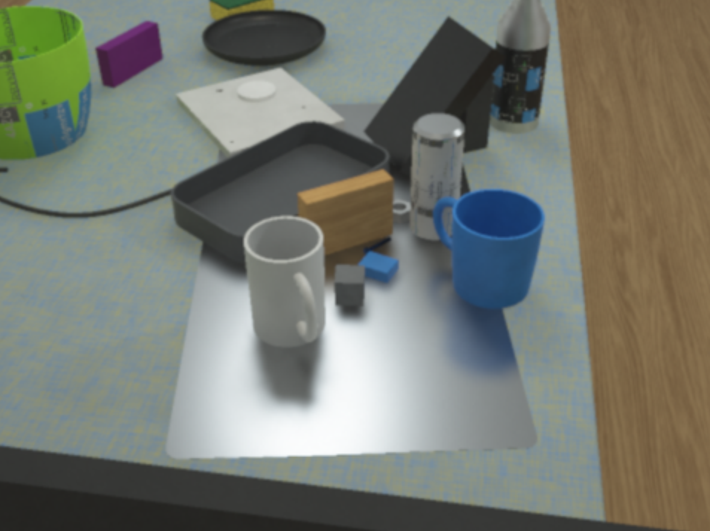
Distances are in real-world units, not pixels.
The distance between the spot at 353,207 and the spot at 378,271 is 3 inches.
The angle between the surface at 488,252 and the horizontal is 88 degrees.
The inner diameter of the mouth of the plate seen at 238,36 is 8 inches.
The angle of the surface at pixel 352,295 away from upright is 0 degrees.
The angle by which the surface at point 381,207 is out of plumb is 0 degrees.
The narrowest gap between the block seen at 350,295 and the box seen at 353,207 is 2 inches.
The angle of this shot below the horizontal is 38 degrees.
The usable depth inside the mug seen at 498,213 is 3 inches.
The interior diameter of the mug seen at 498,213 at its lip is 3 inches.
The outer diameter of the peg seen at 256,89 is 2 inches.
